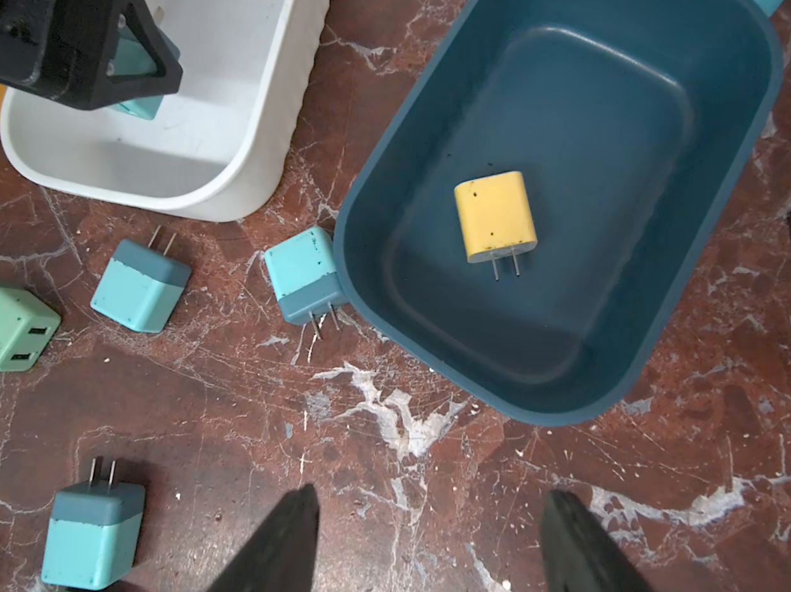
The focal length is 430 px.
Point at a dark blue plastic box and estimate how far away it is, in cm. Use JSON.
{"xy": [603, 73], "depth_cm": 29.3}
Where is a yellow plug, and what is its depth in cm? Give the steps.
Position in the image: (493, 202)
Endpoints: (462, 234), (532, 219)
Span in pixels = sqrt((532 - 462)**2 + (234 - 219)**2) = 72 px
Real span ~ 4.2 cm
Depth = focal length * real span / span in pixels = 430 * 4.2 / 72 = 25.1 cm
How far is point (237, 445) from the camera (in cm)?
27.0
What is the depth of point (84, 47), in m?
0.179
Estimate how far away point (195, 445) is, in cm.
27.2
